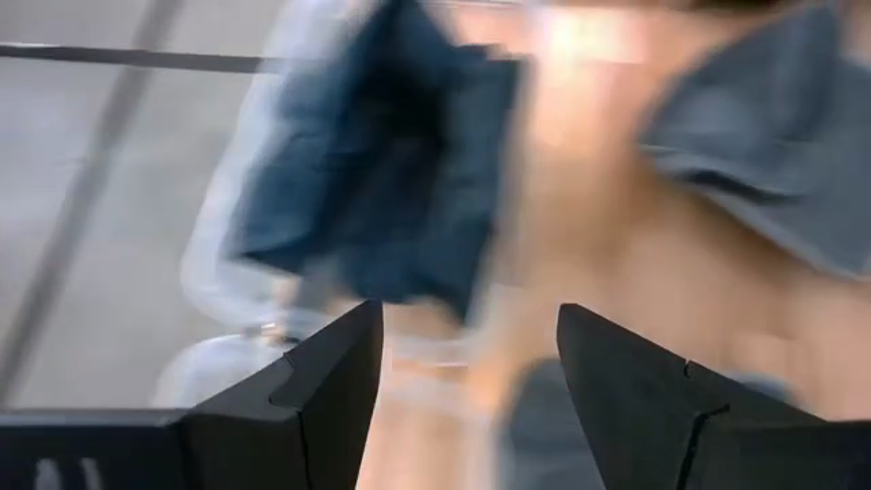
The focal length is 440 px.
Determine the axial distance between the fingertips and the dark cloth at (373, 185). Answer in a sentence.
Projected onto the approach axis, the distance from the fingertips to the dark cloth at (373, 185) comes to 17 centimeters.

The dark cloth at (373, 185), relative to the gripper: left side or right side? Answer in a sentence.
Relative to my fingers, the dark cloth at (373, 185) is on my left.

